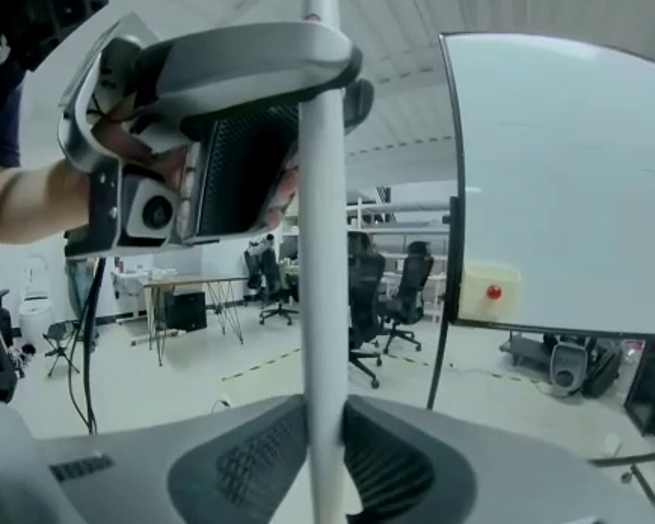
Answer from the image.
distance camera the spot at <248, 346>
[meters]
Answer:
2.219
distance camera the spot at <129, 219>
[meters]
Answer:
0.092
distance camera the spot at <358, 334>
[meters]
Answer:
1.534
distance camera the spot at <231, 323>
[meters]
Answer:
2.864
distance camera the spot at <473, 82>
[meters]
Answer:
0.494
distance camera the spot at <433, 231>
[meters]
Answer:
3.454
